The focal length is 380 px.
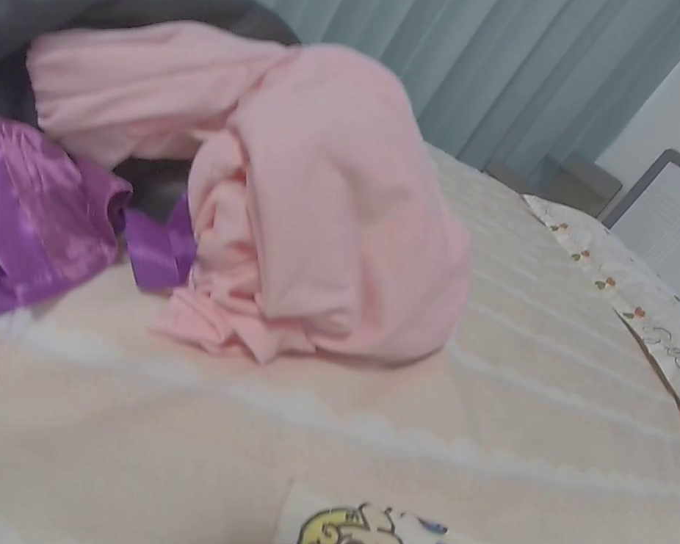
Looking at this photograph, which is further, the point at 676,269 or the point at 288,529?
the point at 676,269

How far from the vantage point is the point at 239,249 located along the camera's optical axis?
0.143 metres

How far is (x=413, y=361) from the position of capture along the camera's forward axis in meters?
0.202

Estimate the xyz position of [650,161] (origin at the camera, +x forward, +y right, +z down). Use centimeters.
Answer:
(107.8, 103.5, -45.1)

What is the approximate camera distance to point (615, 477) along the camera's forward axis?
19.8 cm

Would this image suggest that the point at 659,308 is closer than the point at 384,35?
Yes

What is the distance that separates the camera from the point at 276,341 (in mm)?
153

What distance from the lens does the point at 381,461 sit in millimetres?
138

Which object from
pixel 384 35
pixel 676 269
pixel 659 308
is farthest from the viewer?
pixel 384 35

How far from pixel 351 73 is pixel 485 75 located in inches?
51.08

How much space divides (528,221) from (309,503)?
2.718 feet

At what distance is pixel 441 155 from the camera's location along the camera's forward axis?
0.968 meters

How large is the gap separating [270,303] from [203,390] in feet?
0.132

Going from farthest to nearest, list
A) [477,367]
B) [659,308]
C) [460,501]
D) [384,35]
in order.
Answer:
[384,35] → [659,308] → [477,367] → [460,501]

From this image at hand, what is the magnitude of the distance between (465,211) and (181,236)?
0.493m

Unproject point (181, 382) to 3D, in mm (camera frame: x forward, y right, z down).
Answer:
(132, -59, 38)

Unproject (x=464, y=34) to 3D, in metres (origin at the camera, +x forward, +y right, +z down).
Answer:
(1.135, 0.365, -0.783)

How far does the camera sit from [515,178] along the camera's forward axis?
129.4 cm

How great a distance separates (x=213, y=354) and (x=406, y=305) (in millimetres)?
83

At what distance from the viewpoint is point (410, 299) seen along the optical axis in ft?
0.538

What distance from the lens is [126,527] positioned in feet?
0.273

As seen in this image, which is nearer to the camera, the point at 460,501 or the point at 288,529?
the point at 288,529

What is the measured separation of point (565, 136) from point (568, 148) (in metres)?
0.054
